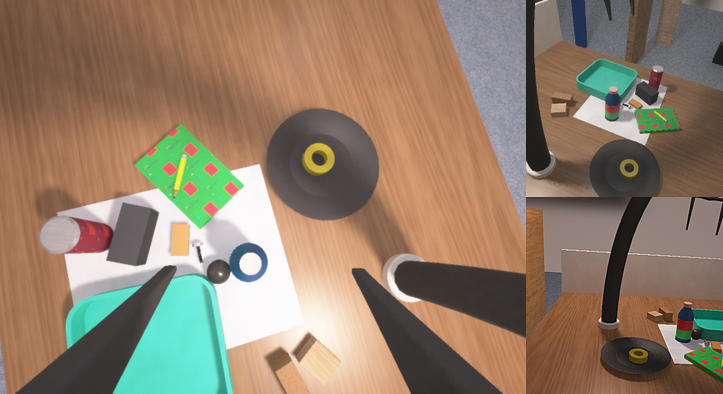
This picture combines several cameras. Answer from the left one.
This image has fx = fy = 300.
The range from the camera to the can located at (75, 235) is 0.41m.
Of the two, the pencil located at (179, 174) and the bottle located at (248, 262), the farther is the pencil.
Seen from the camera, the book located at (197, 177) lies at a depth of 0.56m.
Of the two, the spot at (488, 189) and the ball located at (218, 272), the farther is the spot at (488, 189).
